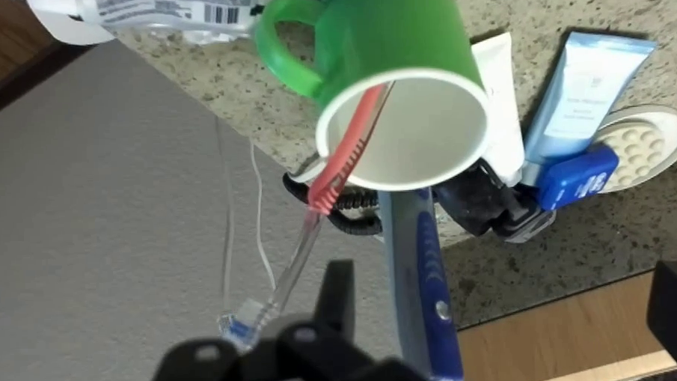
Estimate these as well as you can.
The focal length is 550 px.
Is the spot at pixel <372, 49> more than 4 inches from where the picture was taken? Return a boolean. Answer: True
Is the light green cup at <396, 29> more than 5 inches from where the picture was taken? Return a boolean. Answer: True
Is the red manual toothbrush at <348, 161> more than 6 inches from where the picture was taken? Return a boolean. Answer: True
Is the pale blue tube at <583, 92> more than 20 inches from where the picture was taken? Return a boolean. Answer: False
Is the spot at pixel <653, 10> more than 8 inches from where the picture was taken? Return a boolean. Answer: True
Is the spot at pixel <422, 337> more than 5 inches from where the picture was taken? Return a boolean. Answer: True
